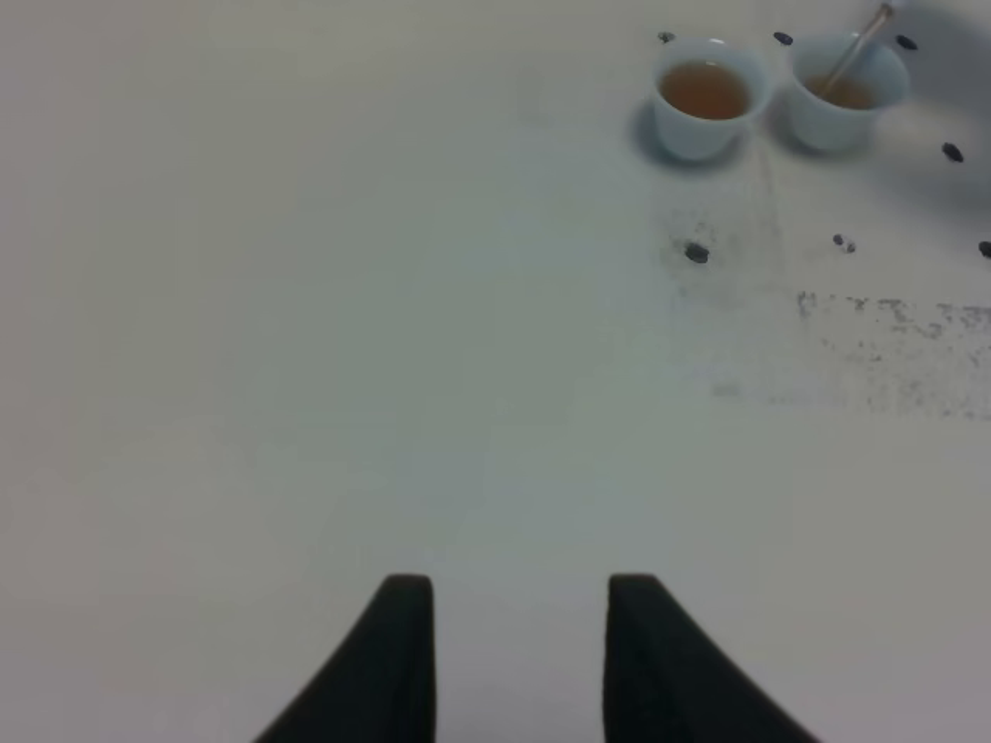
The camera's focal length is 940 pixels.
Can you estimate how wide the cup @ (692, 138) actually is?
5.3 cm
